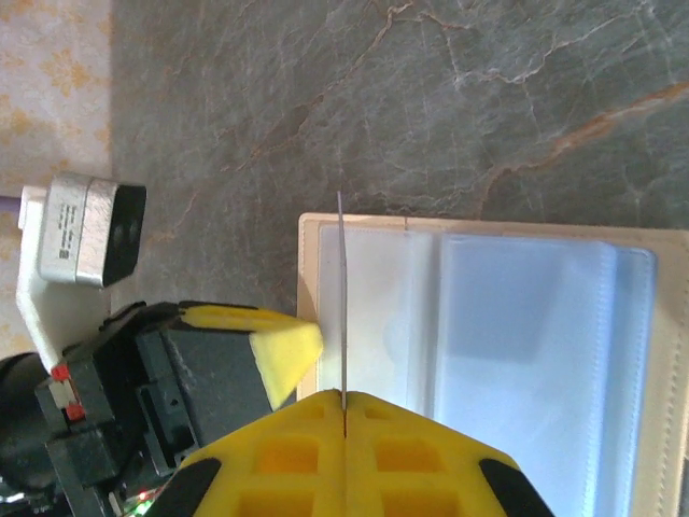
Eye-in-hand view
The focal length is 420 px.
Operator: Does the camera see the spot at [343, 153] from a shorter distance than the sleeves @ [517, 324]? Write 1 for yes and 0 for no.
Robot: 0
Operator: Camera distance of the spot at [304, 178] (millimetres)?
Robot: about 239mm
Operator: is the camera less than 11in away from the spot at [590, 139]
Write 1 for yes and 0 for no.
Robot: 1
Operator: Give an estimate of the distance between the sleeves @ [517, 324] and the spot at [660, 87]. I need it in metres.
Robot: about 0.082m
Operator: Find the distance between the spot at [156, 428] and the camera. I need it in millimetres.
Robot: about 174mm
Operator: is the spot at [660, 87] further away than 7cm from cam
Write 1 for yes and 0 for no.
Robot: 1
